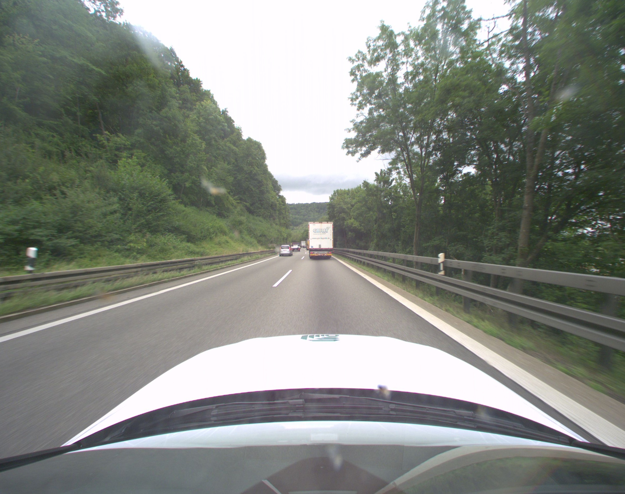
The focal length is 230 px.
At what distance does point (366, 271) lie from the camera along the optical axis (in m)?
13.3

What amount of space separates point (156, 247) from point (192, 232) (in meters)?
4.99

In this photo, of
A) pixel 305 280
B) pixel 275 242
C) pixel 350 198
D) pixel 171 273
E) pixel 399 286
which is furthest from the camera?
pixel 350 198

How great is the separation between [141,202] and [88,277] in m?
9.85

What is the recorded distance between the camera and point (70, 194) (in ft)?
40.6

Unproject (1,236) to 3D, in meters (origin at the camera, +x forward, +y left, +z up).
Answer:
(7.67, 10.34, 0.31)

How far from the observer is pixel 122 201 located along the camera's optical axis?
595 inches

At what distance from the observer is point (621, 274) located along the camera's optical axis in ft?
24.1

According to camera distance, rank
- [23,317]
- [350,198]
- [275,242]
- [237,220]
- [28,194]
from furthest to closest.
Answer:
[350,198]
[275,242]
[237,220]
[28,194]
[23,317]

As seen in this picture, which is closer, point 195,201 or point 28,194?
point 28,194

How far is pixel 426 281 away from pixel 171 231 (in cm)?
1925

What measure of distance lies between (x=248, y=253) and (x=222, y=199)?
21.2 meters

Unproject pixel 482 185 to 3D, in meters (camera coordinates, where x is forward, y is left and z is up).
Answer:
(17.08, -12.06, 4.33)

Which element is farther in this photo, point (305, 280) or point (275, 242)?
point (275, 242)

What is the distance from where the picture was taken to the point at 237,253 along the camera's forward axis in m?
20.8

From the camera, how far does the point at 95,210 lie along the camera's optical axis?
11.5 meters

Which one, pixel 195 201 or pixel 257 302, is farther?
pixel 195 201

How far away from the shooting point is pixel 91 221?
36.7ft

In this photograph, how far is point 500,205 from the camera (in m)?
13.5

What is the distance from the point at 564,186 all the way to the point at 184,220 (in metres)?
23.4

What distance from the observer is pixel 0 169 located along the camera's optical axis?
1021 centimetres

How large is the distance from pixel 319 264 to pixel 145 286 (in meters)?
11.4

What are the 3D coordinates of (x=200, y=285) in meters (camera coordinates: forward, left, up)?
(8.99, 4.46, -1.51)
